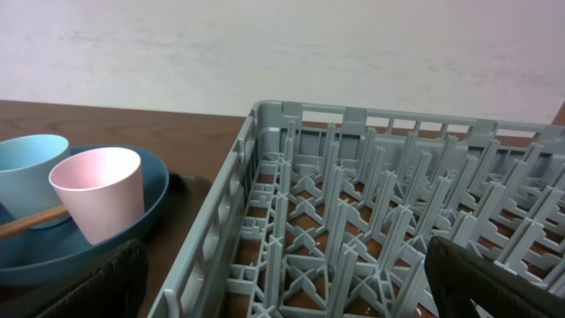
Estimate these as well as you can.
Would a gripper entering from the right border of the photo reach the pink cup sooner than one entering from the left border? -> no
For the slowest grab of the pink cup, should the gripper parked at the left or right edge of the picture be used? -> right
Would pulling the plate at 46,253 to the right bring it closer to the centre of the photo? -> yes
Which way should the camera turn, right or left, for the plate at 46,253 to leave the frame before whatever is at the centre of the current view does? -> right
